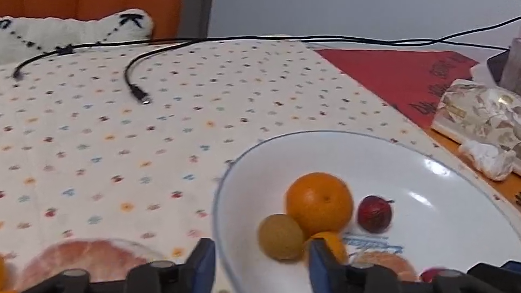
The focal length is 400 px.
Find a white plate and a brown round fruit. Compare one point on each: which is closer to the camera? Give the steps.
White plate: pixel (449, 222), depth ≈ 27.4 cm
Brown round fruit: pixel (281, 236), depth ≈ 22.1 cm
Compare the depths: 22.1 < 27.4
Closer: brown round fruit
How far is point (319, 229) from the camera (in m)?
0.236
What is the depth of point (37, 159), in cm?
27.3
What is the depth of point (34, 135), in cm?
29.5
